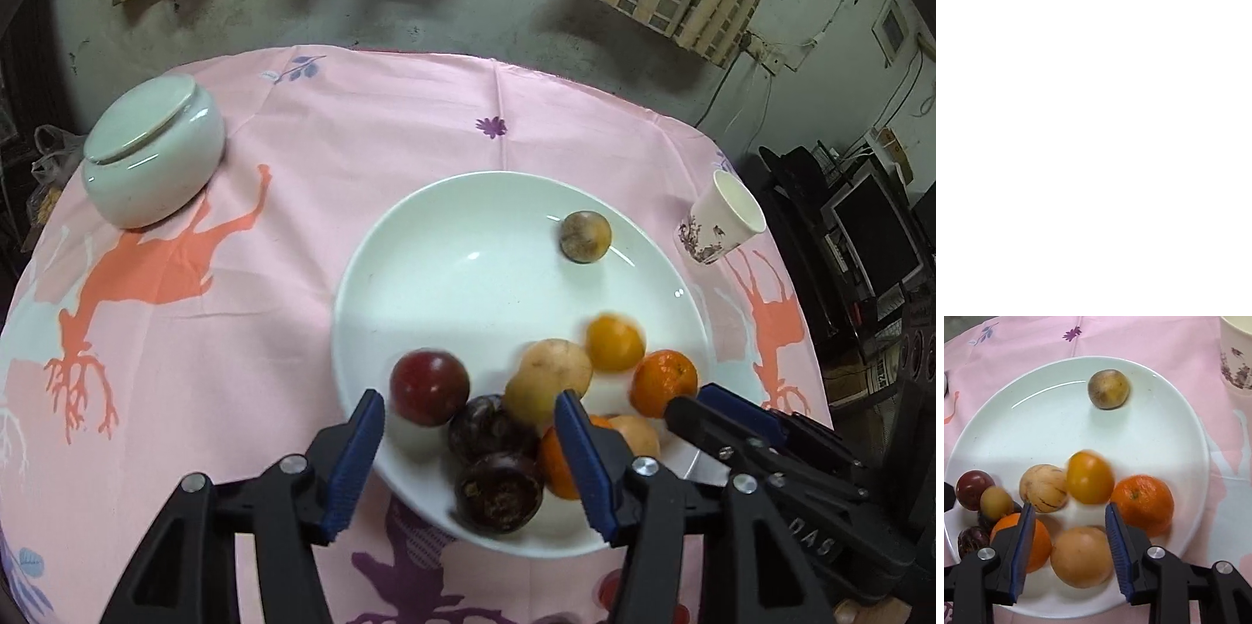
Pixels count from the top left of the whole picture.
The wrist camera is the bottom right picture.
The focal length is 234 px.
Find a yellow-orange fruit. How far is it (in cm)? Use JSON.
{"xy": [1089, 481], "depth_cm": 16.9}
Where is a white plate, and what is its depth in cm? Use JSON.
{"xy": [984, 423], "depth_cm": 26.5}
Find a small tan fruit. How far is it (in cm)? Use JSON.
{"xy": [995, 504], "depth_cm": 17.6}
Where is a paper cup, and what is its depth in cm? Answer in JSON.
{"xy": [1249, 343], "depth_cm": 13.5}
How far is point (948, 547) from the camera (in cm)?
22.2
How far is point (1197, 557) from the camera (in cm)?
14.6
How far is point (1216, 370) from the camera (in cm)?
21.3
